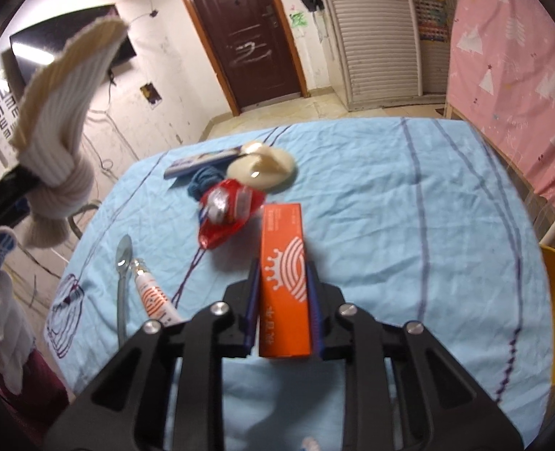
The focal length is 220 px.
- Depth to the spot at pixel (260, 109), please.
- 89.8 in.
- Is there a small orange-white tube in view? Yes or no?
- Yes.
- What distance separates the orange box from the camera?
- 4.5 in.
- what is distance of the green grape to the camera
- I'd need a view that shows the green grape, and this one doesn't.
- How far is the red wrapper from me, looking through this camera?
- 6.2 in.
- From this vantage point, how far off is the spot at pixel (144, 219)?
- 9.4 in.
